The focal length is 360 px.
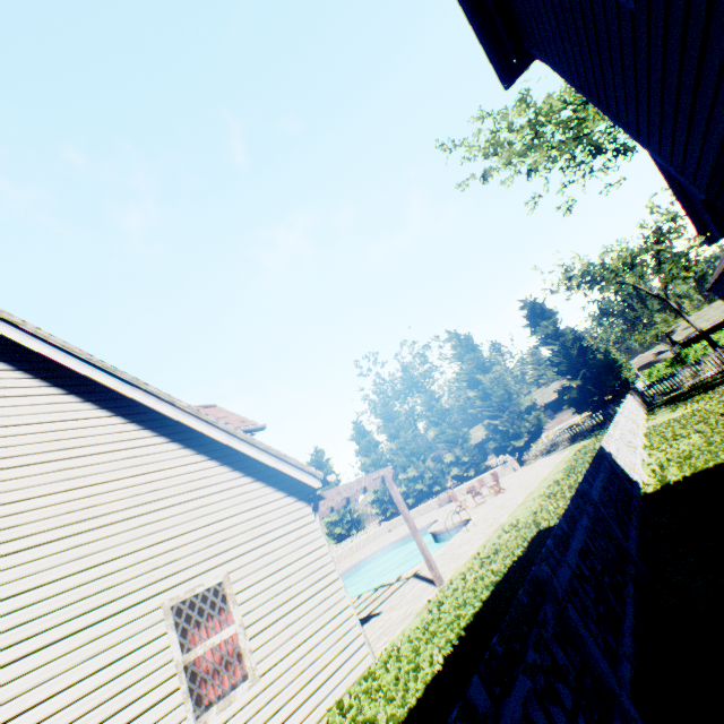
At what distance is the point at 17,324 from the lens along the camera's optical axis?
5.52 metres

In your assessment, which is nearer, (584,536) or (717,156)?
(717,156)

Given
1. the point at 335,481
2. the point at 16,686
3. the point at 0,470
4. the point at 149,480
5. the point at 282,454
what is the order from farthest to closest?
the point at 335,481 → the point at 282,454 → the point at 149,480 → the point at 0,470 → the point at 16,686

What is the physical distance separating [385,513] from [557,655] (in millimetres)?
39926

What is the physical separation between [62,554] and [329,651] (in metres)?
4.45

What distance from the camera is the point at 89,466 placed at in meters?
5.51

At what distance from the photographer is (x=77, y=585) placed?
4672 millimetres

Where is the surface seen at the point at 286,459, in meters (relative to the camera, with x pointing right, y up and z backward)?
(-1.54, -2.00, -7.40)

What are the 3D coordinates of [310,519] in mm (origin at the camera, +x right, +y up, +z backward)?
(-1072, -3287, -7539)

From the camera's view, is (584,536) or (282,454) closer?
(584,536)

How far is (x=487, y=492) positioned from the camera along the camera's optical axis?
958 inches

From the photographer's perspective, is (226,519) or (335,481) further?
(335,481)

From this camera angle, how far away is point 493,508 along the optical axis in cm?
1655

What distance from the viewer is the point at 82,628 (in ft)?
14.7

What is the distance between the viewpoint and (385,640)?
24.5ft

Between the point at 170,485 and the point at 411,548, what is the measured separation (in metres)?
23.9

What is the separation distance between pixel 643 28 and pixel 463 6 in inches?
98.6

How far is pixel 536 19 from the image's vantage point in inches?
164

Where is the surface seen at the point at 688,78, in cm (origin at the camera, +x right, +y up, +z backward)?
(246, 214, -273)

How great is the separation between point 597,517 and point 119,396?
7851mm

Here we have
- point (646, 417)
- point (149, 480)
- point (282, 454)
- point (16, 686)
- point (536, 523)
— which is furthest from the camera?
point (646, 417)

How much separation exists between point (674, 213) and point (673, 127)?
50.2 meters

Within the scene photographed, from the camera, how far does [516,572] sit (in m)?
7.32
